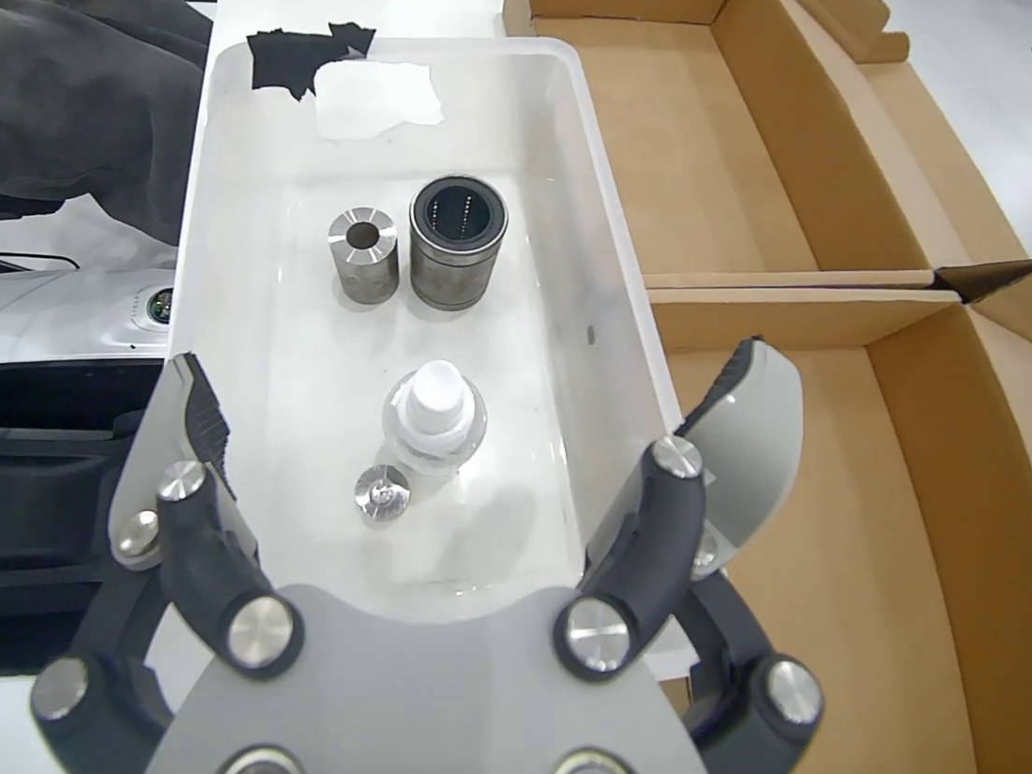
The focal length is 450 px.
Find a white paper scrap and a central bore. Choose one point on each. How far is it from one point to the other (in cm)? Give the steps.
White paper scrap: at (377, 98), depth ≈ 26.4 cm
Central bore: at (363, 236), depth ≈ 25.6 cm
Offset in the image plane ≈ 8.5 cm
Depth offset = 26.4 - 25.6 = 0.8 cm
Distance = √(offset in the image plane² + depth offset²) = √(8.5² + 0.8²) = 8.5 cm
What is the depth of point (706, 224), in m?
0.32
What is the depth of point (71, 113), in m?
0.42
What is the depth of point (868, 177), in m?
0.28
